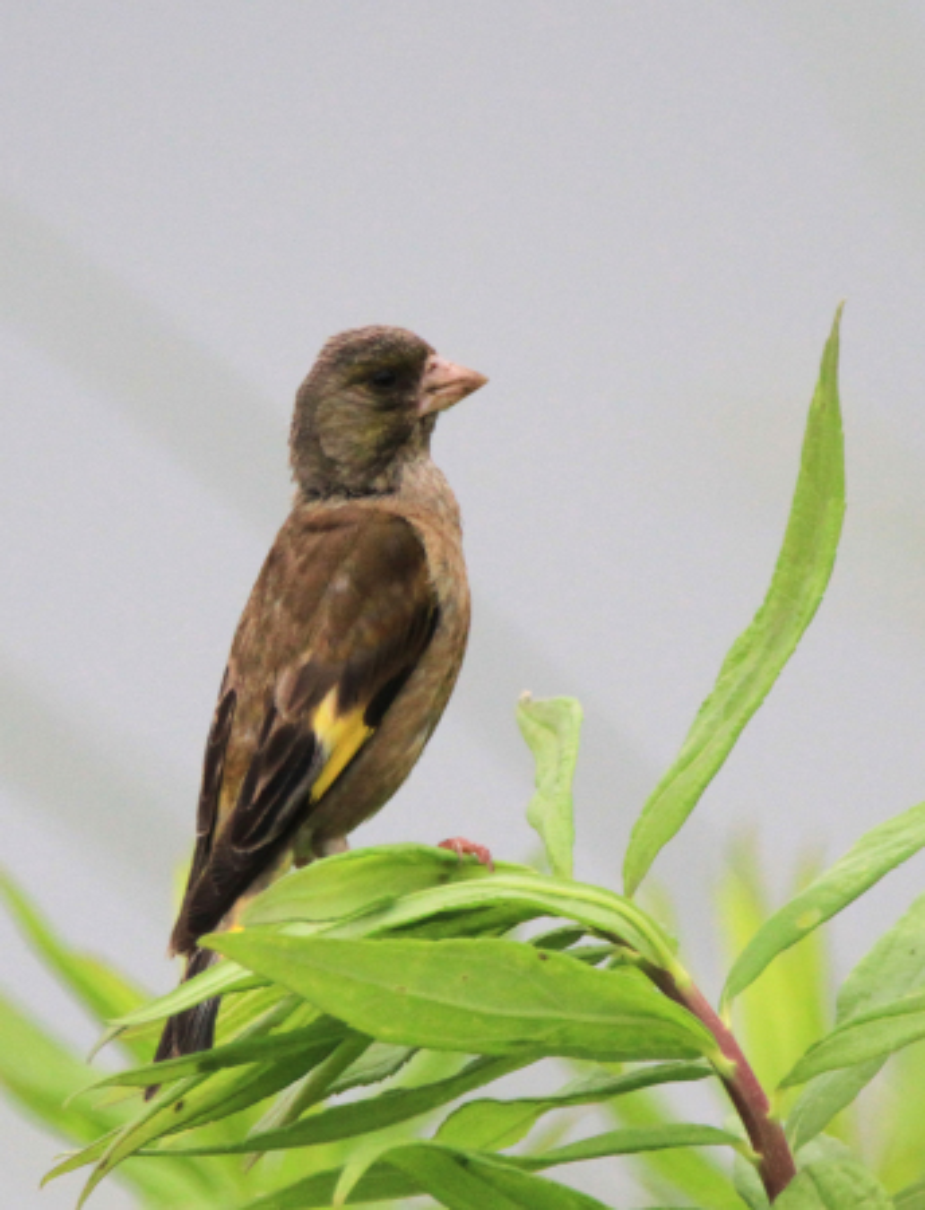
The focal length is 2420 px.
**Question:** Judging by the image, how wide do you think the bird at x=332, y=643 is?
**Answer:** around 4.0 centimeters

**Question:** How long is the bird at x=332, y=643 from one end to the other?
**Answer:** around 14.6 centimeters

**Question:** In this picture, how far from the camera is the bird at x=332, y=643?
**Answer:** around 43.1 centimeters

